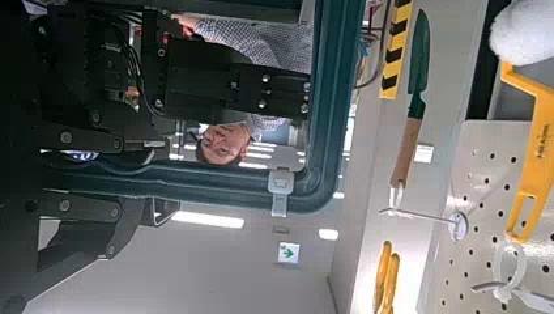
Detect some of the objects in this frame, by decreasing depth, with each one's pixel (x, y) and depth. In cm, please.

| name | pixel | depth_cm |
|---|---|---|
| ceiling light | [183, 216] | 371.4 |
| ceiling light | [331, 234] | 357.5 |
| metal pegboard hook | [457, 224] | 36.0 |
| yellow handled tool | [388, 266] | 35.5 |
| white pegboard | [486, 172] | 32.5 |

